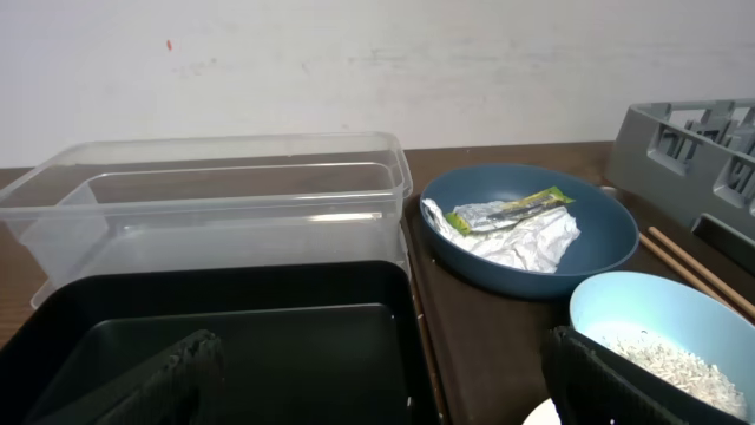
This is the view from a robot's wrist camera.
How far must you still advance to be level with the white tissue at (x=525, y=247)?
23.8 centimeters.
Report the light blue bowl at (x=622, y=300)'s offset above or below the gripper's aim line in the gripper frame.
Down 12.1 centimeters.
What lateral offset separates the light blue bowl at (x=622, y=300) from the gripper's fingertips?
Right 19.0 centimeters.
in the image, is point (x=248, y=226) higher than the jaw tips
Yes.
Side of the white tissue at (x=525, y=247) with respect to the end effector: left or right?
Right.
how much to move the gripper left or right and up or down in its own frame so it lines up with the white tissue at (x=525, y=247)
Right 13.6 centimeters, down 11.5 centimeters.
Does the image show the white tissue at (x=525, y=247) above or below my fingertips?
Above.
